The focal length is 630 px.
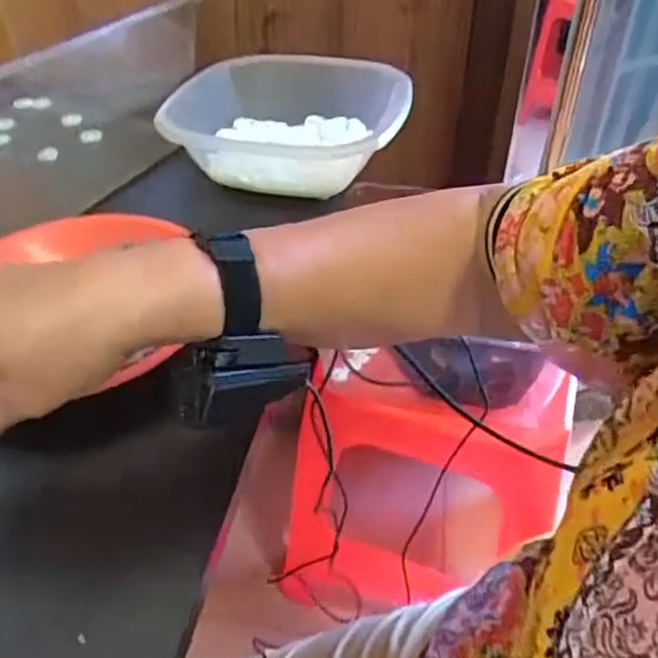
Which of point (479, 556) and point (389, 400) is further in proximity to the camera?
point (479, 556)

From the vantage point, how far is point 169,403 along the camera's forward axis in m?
0.385

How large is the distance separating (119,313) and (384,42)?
3.025ft

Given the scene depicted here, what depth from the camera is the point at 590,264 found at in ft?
0.895

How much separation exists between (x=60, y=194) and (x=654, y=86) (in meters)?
0.769

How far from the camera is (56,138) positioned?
0.631 m

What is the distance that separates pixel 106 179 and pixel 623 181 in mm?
537

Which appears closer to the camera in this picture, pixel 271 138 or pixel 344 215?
pixel 344 215

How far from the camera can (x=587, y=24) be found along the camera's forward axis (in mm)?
722

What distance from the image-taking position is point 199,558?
1.394 feet

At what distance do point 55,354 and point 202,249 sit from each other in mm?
82

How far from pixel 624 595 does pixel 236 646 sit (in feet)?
2.873

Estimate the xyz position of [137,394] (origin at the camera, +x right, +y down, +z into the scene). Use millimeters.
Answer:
(-117, 40, 380)

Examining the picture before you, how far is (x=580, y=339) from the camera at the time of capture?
29.9 cm

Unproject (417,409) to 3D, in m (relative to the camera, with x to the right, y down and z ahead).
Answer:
(0.106, 0.096, 0.756)

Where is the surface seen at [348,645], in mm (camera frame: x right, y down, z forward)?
(16, 268, 544)

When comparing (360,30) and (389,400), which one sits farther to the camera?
(360,30)

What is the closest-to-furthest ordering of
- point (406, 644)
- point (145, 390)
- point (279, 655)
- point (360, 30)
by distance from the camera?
point (145, 390), point (406, 644), point (279, 655), point (360, 30)

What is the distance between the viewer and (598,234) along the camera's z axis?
0.270 meters

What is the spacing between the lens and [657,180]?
0.247 meters

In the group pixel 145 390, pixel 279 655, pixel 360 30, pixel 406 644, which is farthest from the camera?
pixel 360 30

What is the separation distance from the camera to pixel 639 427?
0.840ft

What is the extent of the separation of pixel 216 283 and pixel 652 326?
194mm
